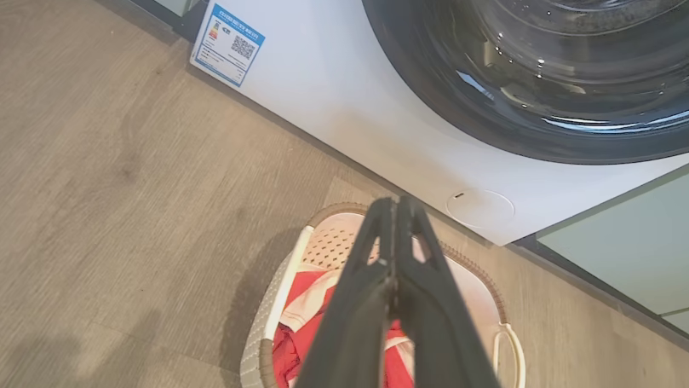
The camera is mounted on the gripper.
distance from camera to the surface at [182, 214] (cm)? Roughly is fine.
54cm.
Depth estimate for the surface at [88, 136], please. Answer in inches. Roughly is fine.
21in.
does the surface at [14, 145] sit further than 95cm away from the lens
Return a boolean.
False
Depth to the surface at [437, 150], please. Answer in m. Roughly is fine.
0.59m.
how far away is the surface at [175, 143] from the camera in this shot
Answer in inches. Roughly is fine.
23in.
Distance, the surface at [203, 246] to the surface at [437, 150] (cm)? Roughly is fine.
33cm.
